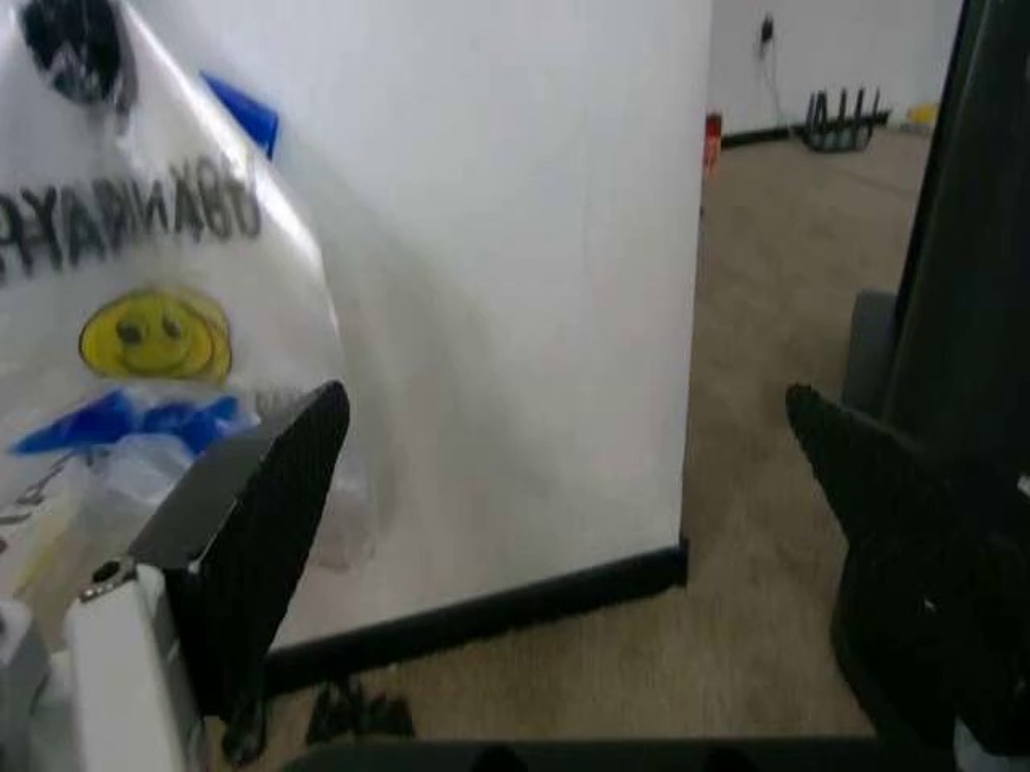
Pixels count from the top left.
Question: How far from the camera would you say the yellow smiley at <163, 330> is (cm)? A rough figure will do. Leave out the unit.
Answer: 44

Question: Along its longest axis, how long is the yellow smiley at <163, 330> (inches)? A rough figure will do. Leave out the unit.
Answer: 4

